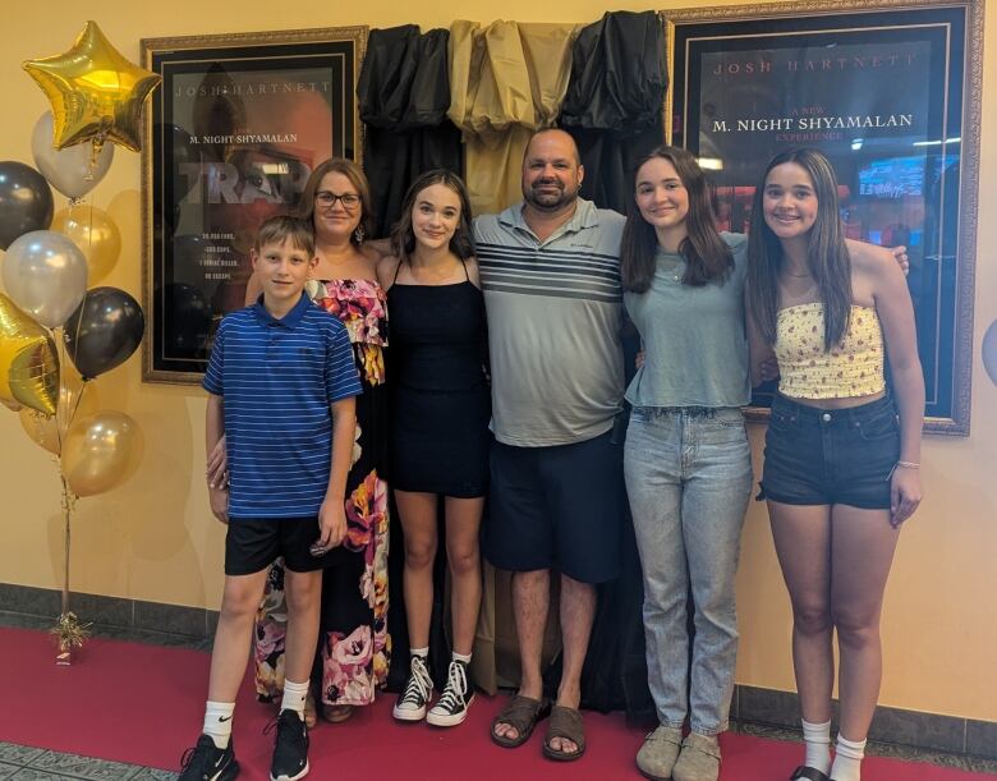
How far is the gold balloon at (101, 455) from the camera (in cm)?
270.3
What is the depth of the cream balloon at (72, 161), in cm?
259.4
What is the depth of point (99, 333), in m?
2.63
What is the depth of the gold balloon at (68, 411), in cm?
276.4
